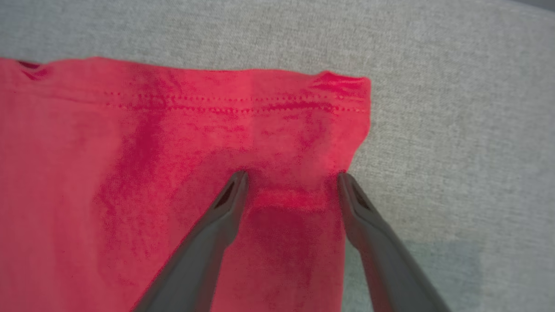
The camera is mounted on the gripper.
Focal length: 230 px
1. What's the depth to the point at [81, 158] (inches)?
4.5
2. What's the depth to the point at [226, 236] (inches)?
3.1
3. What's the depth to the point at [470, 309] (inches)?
4.0
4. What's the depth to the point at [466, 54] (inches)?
4.4
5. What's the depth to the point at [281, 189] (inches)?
4.4
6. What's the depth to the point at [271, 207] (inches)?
4.4
